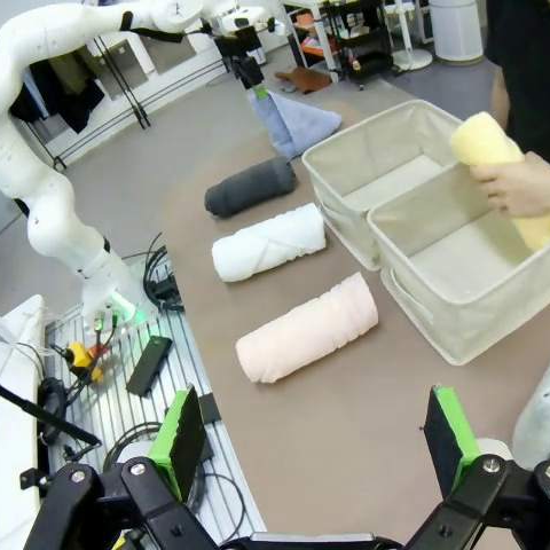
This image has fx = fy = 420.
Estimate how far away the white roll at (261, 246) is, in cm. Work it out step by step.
Actual size ≈ 20.9 cm
Edge pixels: (214, 265), (323, 223)
Size in the image = sqrt((323 - 214)^2 + (265 - 223)^2) = 117 px
Distance = focal length * actual size / size in the image = 420 * 20.9 / 117 = 75.0 cm
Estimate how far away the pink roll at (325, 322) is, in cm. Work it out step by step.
Actual size ≈ 21.2 cm
Edge pixels: (243, 369), (372, 297)
Size in the image = sqrt((372 - 243)^2 + (369 - 297)^2) = 148 px
Distance = focal length * actual size / size in the image = 420 * 21.2 / 148 = 60.2 cm
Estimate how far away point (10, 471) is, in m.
0.745
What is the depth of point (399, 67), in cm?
288.8
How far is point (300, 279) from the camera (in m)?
0.744
